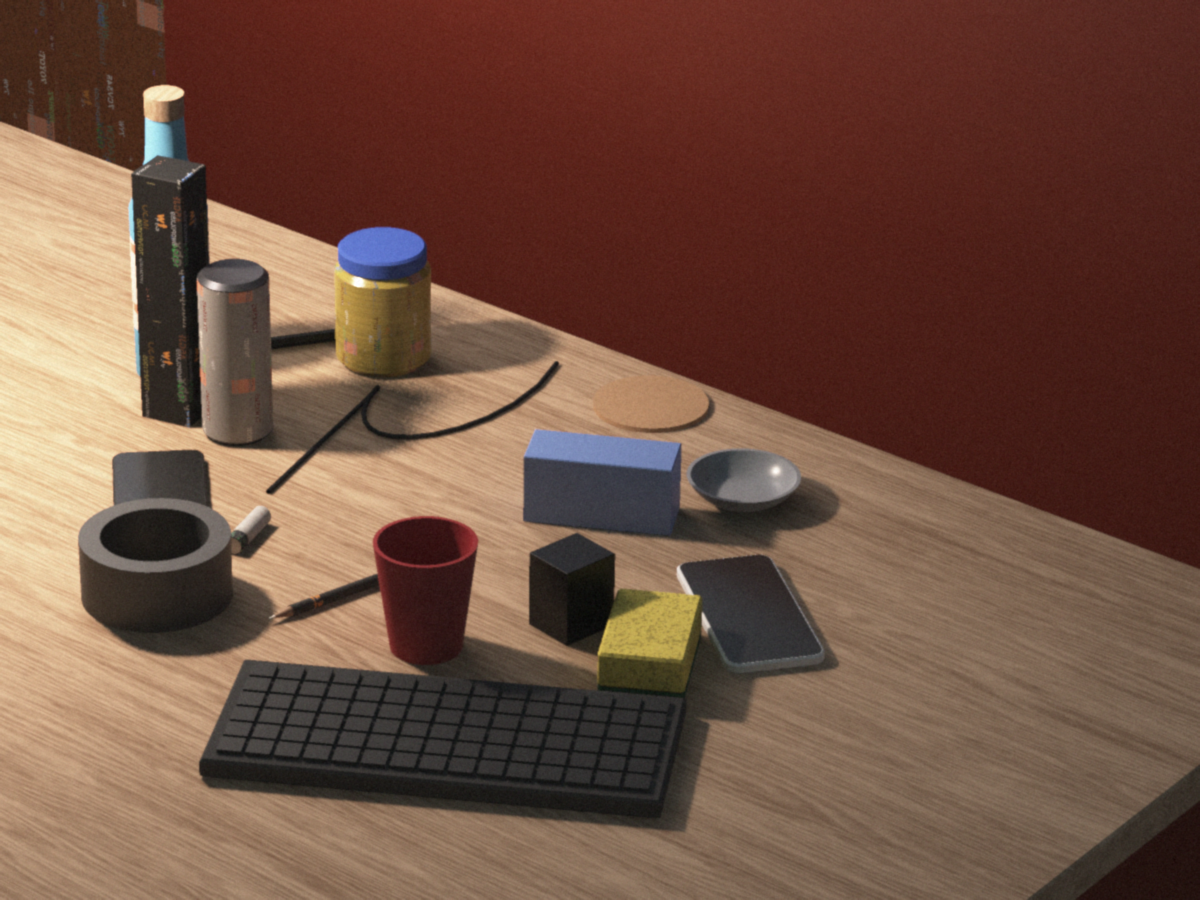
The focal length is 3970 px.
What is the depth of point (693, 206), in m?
3.37
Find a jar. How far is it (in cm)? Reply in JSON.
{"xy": [383, 302], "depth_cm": 304.0}
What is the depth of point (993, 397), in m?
3.23
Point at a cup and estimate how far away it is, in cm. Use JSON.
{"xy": [425, 586], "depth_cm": 265.6}
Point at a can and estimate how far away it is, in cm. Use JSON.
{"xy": [235, 351], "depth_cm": 293.1}
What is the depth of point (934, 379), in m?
3.27
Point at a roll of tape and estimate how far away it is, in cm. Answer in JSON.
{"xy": [155, 565], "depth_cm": 271.4}
